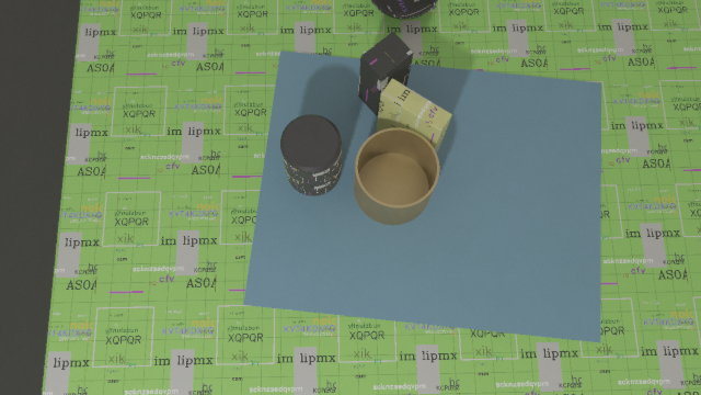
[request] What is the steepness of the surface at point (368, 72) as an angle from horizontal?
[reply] ~89 deg
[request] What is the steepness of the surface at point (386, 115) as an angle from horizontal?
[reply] ~90 deg
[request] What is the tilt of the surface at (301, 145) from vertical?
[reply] ~90 deg
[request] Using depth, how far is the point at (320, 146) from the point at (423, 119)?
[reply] ~12.8 cm
